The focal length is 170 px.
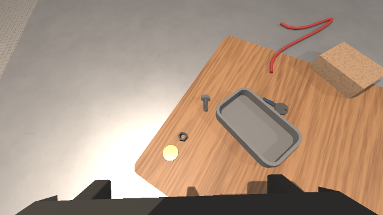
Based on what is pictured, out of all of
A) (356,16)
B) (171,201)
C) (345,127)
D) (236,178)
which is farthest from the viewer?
(356,16)

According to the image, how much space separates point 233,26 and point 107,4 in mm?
346

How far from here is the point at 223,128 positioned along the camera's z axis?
10.41 inches

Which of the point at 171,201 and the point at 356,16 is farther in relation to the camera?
the point at 356,16

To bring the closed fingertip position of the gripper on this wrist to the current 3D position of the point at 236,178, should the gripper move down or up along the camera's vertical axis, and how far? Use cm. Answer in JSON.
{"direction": "down", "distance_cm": 5.3}

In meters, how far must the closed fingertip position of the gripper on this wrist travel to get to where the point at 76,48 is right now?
0.426

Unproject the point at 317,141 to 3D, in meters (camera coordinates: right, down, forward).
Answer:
(0.187, 0.050, 0.246)

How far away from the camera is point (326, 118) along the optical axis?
0.260 metres

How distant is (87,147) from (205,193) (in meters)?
0.198

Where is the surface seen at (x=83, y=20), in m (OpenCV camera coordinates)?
(-0.274, -0.222, 0.422)

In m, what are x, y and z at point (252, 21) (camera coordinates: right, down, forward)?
(0.140, -0.197, 0.378)

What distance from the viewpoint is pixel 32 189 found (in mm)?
243

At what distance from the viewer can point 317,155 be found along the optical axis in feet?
0.775

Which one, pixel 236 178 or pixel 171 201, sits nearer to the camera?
pixel 171 201

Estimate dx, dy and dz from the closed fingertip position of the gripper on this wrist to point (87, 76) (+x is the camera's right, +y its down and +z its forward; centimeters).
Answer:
(-21.0, -10.9, 24.4)

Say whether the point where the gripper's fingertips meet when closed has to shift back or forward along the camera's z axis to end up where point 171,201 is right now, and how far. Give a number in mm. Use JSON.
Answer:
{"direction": "back", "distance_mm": 56}

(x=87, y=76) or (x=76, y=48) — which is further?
(x=76, y=48)

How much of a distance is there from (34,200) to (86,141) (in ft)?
0.327

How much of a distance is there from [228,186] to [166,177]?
0.285 ft

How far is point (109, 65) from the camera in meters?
0.345

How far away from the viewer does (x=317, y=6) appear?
386mm

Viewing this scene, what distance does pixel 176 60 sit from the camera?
0.340 metres

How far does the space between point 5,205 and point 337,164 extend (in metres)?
0.471

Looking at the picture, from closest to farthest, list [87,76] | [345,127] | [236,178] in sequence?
[236,178] → [345,127] → [87,76]

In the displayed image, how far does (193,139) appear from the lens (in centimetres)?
26.0

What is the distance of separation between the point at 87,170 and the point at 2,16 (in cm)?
224.0

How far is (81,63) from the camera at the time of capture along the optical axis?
0.352 meters
